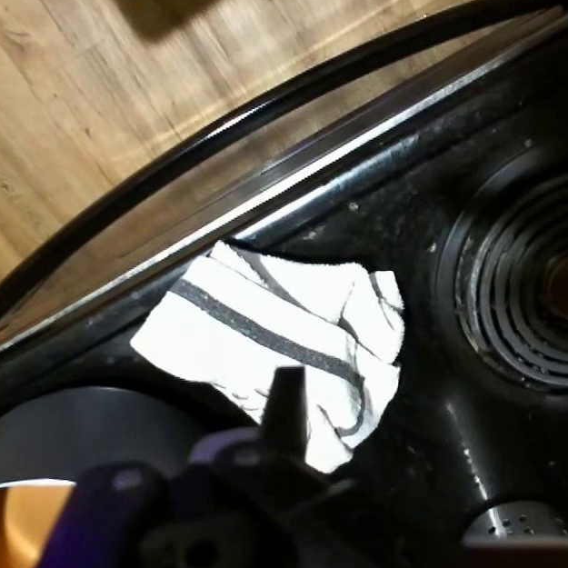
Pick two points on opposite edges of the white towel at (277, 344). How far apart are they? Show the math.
Real span ≈ 12.7 cm
Endpoints: (239, 405), (329, 265)
Span in pixels = √((329 − 239)² + (405 − 265)²) = 166 px
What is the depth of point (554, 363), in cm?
55.7
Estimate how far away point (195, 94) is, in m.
1.32
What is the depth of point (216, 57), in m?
1.30
